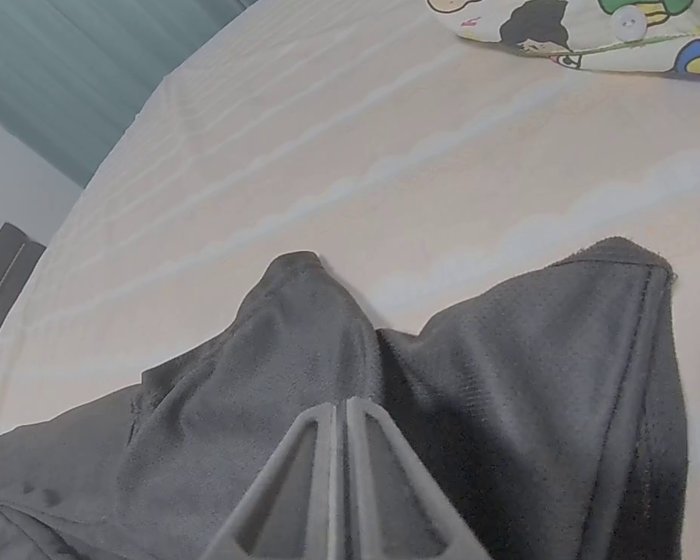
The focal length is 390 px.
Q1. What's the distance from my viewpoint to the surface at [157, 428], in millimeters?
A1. The estimated depth of the surface at [157, 428] from the camera is 160 mm.

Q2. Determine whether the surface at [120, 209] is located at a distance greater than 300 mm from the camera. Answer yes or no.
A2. Yes.

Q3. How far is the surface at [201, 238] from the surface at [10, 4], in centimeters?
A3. Taking depth into account, the surface at [201, 238] and the surface at [10, 4] are 207.7 cm apart.

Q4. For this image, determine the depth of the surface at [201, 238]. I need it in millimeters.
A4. The camera sees the surface at [201, 238] at a depth of 284 mm.

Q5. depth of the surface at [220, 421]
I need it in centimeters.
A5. The surface at [220, 421] lies at roughly 15.3 cm from the camera.

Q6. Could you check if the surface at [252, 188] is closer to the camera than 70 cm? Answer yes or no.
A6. Yes.

